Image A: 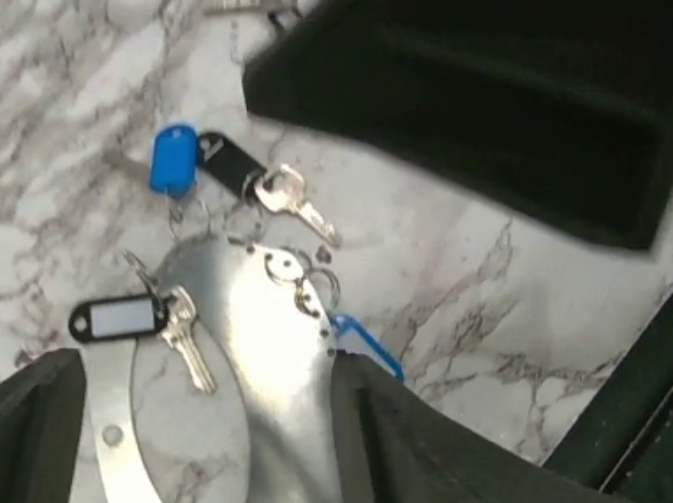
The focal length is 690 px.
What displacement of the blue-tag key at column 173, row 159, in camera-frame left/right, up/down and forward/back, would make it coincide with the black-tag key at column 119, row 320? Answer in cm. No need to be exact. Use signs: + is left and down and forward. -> [2, 8, -2]
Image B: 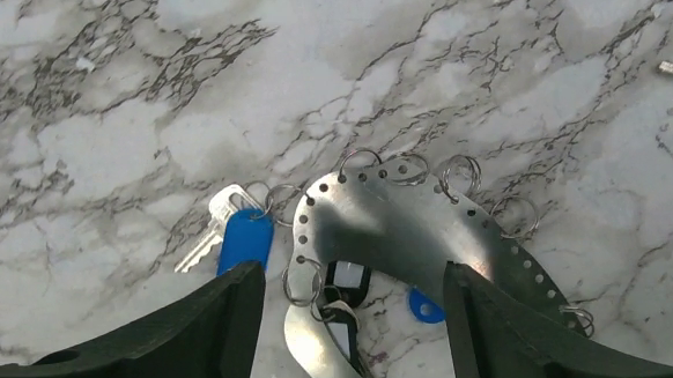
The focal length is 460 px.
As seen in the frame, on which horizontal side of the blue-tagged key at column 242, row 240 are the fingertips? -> right
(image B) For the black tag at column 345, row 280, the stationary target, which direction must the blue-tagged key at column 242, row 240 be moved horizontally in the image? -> right
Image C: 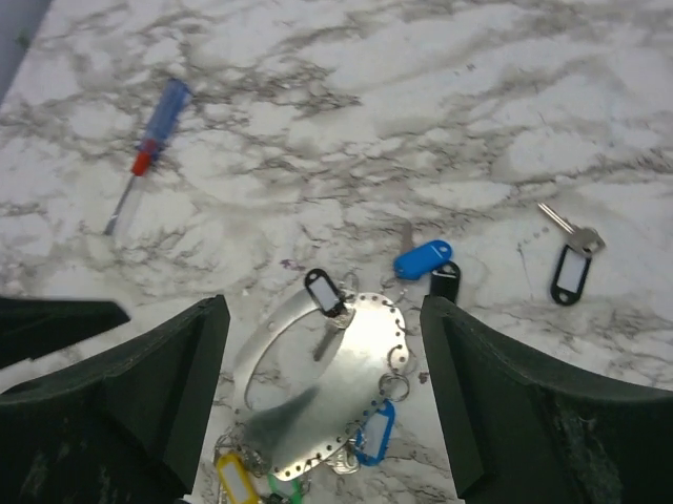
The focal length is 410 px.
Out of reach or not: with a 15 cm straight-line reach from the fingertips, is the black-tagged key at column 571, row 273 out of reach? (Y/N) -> Y
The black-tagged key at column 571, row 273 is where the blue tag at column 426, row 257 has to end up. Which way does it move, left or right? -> right
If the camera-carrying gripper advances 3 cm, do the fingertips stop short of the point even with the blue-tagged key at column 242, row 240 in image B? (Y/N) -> Y
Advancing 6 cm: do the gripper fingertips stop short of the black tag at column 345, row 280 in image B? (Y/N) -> N
